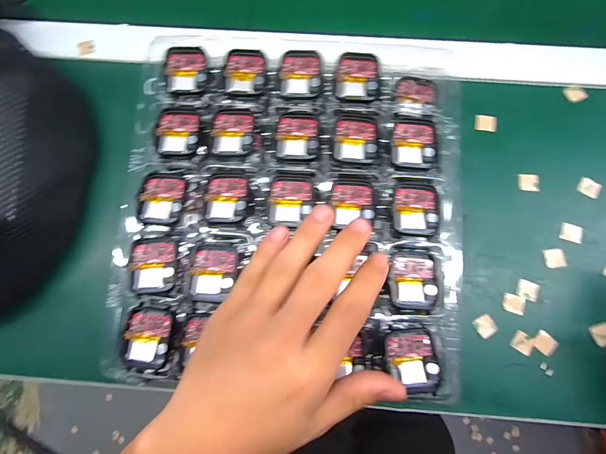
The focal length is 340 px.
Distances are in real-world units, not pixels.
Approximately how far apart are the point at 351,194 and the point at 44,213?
0.829 feet

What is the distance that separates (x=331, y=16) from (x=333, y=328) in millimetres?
1066

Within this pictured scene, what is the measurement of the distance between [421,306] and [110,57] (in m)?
0.374

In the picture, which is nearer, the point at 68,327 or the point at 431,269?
the point at 431,269

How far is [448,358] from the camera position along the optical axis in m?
0.261

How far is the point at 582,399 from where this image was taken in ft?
0.899

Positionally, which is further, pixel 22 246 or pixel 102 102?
pixel 102 102

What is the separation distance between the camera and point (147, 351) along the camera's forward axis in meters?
0.253

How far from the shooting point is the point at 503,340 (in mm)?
284

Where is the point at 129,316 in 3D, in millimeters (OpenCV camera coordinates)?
(-131, 68, 258)

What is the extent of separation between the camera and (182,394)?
0.202 meters

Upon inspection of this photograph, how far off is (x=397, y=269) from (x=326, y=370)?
105 mm

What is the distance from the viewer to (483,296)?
0.291 m

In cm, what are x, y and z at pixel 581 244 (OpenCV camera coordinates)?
(24.2, 1.5, 29.6)

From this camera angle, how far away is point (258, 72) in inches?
11.74

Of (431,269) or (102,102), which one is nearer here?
(431,269)

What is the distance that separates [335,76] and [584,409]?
33.8 cm

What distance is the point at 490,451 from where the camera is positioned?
0.911 meters

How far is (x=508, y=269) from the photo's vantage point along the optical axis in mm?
293

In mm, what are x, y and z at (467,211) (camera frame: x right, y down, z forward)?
(150, -14, 310)

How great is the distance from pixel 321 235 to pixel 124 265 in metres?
0.158
